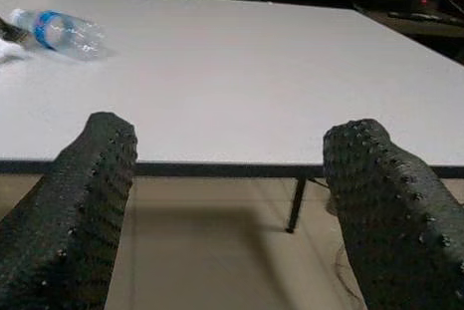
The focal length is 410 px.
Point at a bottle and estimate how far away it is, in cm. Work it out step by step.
Pixel: (76, 37)
Opposite edges: (51, 49), (62, 13)
Apparent span = √((62 − 51)² + (49 − 13)²) = 38 px
Actual span ≈ 5.1 cm
Depth = focal length × actual span / apparent span = 410 × 5.1 / 38 = 55.0 cm
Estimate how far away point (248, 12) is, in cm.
89.9
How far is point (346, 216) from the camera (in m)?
0.093
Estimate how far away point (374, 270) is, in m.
0.078
